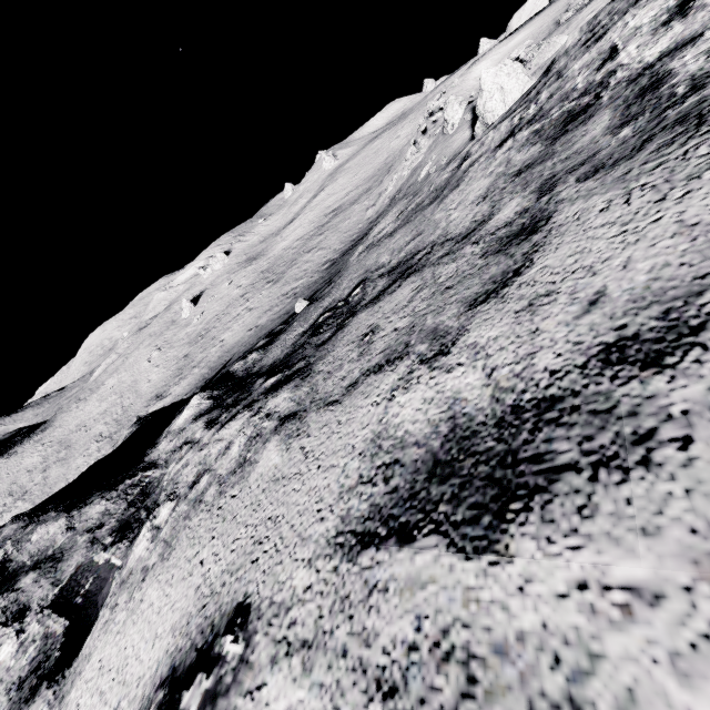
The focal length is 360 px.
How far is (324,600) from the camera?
1438 millimetres

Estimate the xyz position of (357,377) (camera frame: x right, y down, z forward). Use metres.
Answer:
(0.02, 0.17, 2.68)

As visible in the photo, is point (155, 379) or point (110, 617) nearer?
point (110, 617)

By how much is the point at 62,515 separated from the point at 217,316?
1865 inches

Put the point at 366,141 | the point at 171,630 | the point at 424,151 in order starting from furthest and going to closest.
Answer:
the point at 366,141 → the point at 424,151 → the point at 171,630

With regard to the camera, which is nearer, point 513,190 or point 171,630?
point 171,630

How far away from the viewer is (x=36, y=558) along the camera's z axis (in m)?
4.20

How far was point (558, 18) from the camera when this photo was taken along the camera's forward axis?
2970cm

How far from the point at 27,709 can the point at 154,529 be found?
136cm

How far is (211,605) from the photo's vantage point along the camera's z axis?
1.89 meters

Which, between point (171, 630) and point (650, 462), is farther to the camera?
point (171, 630)

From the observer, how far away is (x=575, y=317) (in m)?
1.54

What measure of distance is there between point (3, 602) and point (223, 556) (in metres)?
3.55

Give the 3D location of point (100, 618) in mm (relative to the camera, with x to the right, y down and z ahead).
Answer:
(-2047, 2118, 2854)

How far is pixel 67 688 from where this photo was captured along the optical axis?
2543 mm

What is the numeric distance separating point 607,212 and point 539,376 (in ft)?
3.68

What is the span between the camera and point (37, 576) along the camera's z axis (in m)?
3.86

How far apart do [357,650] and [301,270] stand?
38.1m

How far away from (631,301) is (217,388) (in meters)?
5.39

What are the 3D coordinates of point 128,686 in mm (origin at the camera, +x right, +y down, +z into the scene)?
(-1263, 1844, 1977)

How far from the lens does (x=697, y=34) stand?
101 inches

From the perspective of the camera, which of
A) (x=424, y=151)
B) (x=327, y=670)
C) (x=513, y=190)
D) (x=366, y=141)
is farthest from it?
(x=366, y=141)

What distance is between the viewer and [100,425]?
163 ft
